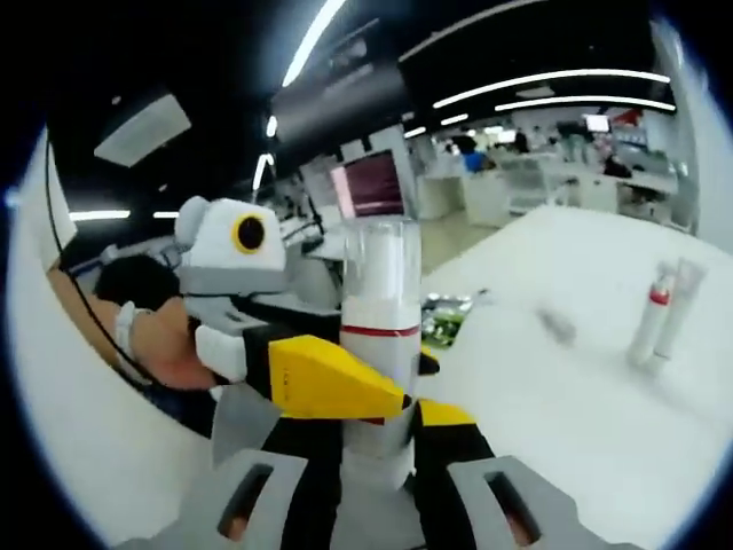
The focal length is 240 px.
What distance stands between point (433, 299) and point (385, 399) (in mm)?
506

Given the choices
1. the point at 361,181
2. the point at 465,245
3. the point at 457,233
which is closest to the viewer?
the point at 361,181

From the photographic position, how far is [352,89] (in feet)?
1.685

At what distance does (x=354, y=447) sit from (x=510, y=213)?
2293 mm

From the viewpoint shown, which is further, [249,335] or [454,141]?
[454,141]

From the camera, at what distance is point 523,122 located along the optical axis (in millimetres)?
3204

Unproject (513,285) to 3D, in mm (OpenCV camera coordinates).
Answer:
(306, -2, 504)

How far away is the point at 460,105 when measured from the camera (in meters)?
3.710

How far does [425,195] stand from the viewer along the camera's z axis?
3410 millimetres

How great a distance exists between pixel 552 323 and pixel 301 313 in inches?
17.00

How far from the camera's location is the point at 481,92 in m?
3.287

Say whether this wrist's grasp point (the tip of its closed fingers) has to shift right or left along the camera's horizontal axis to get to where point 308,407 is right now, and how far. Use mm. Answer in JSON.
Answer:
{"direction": "left", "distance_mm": 35}

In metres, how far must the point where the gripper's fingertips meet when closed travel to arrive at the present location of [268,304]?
0.097

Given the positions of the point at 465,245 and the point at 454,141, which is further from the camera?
the point at 454,141

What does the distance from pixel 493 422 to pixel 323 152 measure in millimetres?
845

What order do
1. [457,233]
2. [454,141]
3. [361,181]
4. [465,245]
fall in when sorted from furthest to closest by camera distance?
1. [454,141]
2. [457,233]
3. [465,245]
4. [361,181]

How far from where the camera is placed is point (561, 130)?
274.8 centimetres

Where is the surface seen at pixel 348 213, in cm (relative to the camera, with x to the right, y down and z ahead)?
(-12.5, -28.1, 90.3)

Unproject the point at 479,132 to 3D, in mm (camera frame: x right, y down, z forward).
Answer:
(1961, -3087, 3860)

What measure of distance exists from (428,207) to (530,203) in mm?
1959

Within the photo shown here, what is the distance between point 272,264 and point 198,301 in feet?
0.191

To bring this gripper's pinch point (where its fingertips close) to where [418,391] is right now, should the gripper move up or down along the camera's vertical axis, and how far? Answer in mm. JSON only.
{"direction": "down", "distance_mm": 108}

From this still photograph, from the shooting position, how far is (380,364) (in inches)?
3.25

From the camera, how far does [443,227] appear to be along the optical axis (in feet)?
10.630

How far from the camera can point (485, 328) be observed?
42.4 cm

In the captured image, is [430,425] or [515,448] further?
[515,448]

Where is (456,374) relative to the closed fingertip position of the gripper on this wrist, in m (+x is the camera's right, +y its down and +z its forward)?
(0.109, 0.084, 0.230)
